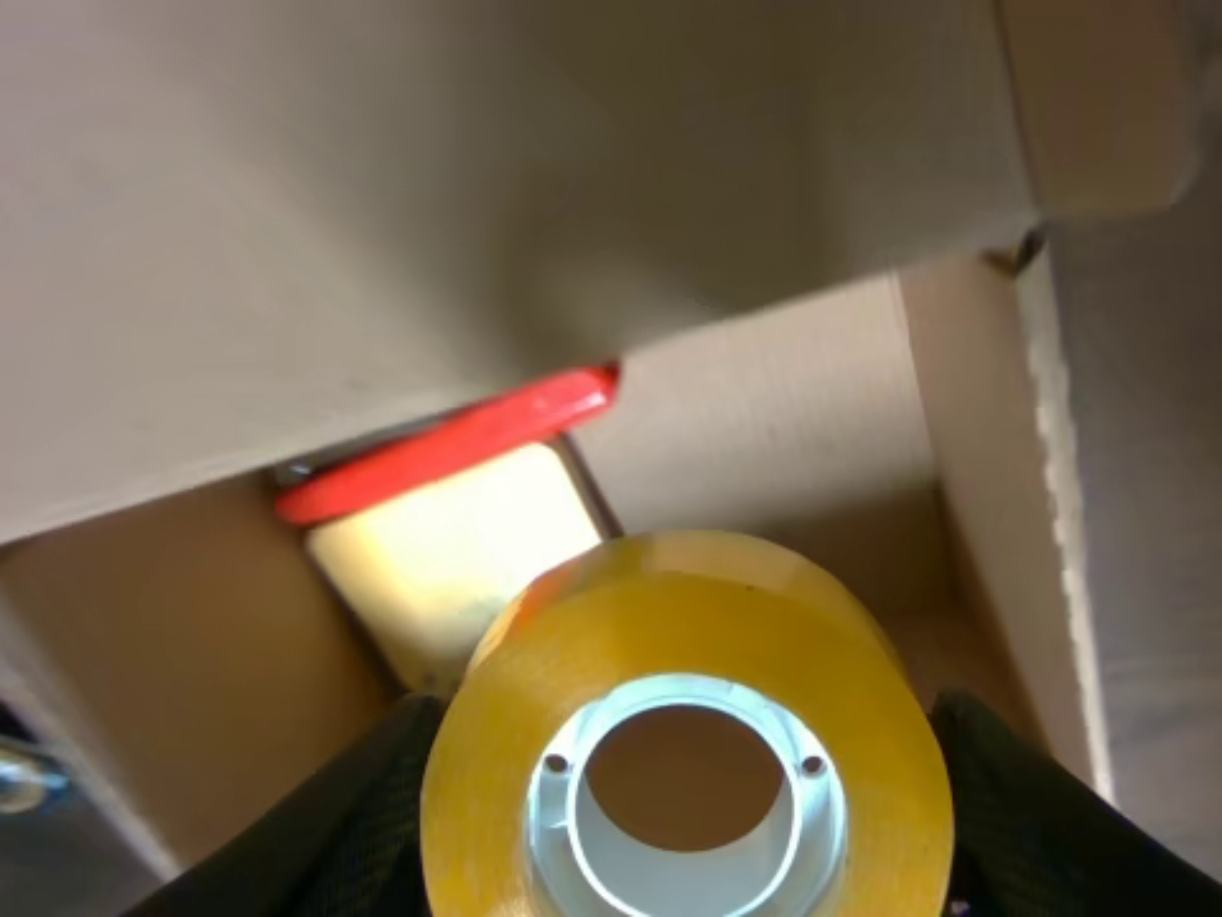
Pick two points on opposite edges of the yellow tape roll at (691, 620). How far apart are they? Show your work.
Physical size: about 4.7 cm
Opposite edges: (443, 725), (924, 722)
Size in the image = sqrt((924 - 443)^2 + (725 - 722)^2) = 481 px
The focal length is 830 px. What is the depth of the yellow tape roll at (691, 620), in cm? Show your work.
Distance from the camera = focal length * physical size / size in the image = 830 * 4.7 / 481 = 8.1 cm
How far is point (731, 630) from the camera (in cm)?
8.0
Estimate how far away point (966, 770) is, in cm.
7.7
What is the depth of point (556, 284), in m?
0.121
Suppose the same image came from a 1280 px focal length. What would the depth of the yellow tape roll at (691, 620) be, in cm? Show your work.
Distance from the camera = focal length * physical size / size in the image = 1280 * 4.7 / 481 = 12.5 cm
